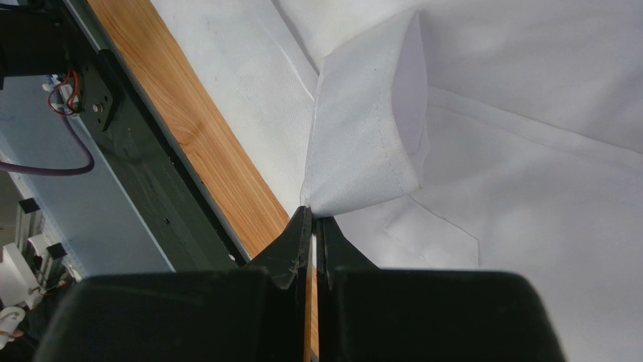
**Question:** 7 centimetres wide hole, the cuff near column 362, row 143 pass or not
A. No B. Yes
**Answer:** B

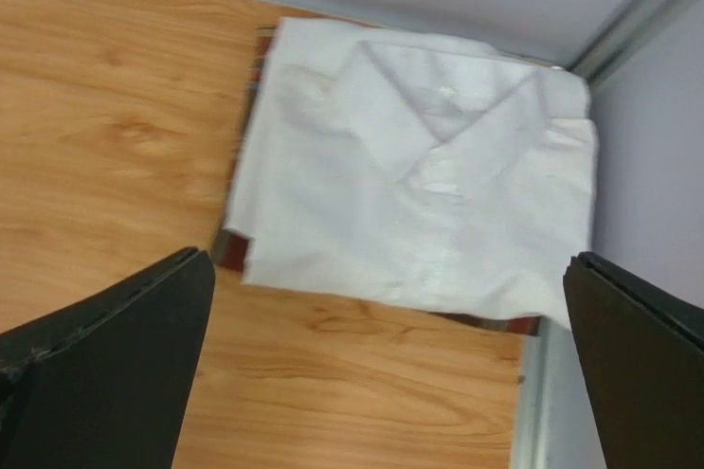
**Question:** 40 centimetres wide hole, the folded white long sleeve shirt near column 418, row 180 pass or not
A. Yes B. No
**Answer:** A

